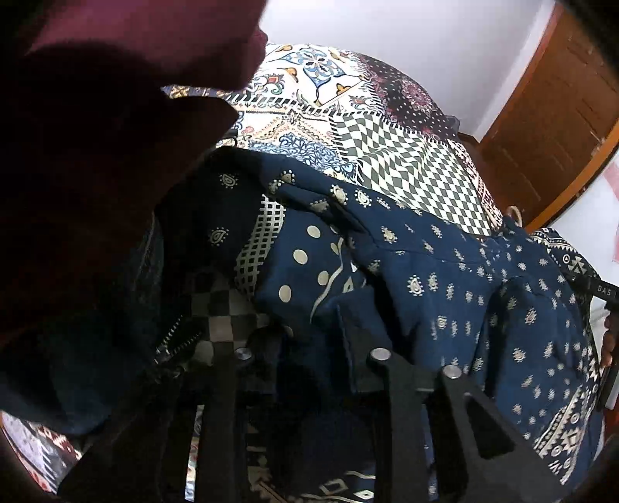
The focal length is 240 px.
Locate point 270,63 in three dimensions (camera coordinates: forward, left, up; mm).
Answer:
(273, 60, 283)

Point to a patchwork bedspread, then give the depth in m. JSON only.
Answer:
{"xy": [406, 154], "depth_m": 0.293}

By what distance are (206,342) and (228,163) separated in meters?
0.103

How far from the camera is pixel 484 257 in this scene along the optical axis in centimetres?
17.4

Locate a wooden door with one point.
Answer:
(549, 127)

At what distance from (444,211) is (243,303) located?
0.871 ft

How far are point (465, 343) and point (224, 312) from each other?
0.522 ft

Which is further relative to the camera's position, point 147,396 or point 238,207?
point 238,207

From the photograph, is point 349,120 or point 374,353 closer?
point 374,353

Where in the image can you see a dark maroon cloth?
(97, 154)

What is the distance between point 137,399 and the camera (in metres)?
0.047

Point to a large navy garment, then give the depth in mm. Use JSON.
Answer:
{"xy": [444, 279], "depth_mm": 136}

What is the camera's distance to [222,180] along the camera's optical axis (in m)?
0.124

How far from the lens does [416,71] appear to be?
99.5 cm

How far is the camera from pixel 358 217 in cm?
12.8

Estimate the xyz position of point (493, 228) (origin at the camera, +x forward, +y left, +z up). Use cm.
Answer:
(30.6, -30.5, 3.6)

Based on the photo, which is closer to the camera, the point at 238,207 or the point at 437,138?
the point at 238,207

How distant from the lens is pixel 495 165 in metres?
1.398

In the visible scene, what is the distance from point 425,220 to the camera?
6.38 inches

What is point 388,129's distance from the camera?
0.309 m

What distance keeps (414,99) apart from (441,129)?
0.274 feet
